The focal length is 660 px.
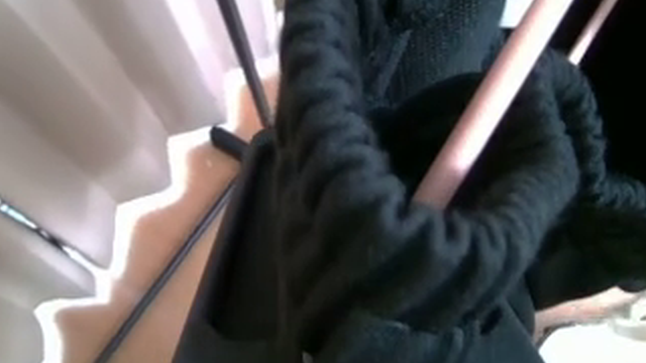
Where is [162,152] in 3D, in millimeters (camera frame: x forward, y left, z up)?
(1395, 344, 63)

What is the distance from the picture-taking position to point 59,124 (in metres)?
1.087

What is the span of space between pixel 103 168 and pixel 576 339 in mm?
884

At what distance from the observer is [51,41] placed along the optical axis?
928 mm

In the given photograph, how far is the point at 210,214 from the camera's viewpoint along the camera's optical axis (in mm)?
1386

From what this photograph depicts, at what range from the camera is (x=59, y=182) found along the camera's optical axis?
1.163 meters

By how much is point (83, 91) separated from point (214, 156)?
45.7cm

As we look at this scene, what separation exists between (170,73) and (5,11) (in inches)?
17.41

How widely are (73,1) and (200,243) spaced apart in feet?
1.907

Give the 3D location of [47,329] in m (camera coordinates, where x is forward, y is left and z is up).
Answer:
(1.348, 0.578, -0.312)

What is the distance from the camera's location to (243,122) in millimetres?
1483

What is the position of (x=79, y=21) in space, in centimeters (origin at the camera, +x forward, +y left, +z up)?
(101.9, 38.7, 25.6)

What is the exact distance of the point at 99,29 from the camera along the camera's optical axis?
108.4cm

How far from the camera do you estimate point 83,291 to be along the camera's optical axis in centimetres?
132.4

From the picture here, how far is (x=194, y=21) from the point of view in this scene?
4.033 feet

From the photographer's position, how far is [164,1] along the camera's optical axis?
1.077 metres
